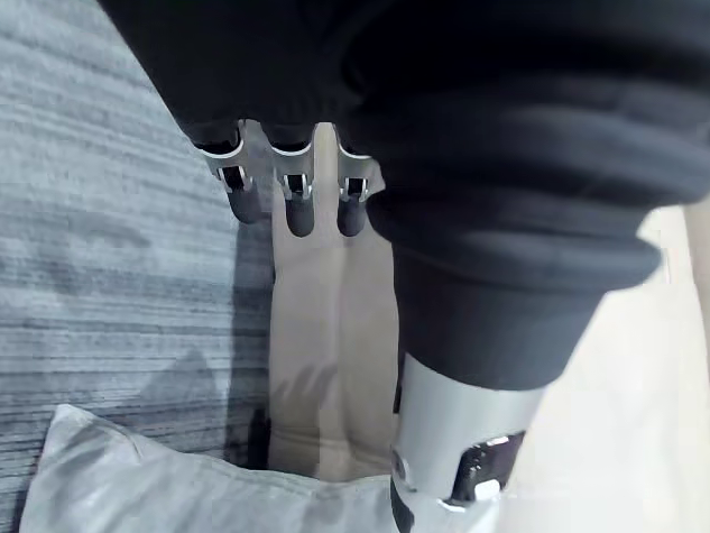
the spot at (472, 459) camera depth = 72mm.
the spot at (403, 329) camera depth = 72mm.
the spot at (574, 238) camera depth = 59mm.
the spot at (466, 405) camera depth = 66mm.
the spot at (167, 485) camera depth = 274mm.
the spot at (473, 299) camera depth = 60mm.
